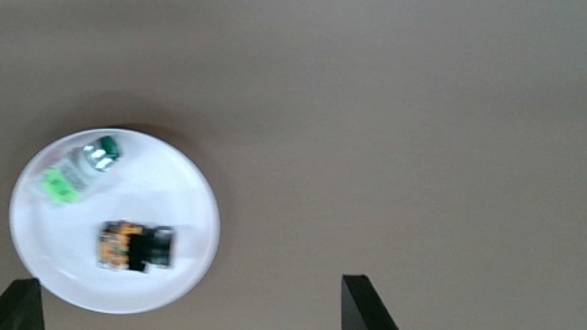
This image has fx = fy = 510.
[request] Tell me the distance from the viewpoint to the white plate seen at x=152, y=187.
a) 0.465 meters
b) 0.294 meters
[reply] a
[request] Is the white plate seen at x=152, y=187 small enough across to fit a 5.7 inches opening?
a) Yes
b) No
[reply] b
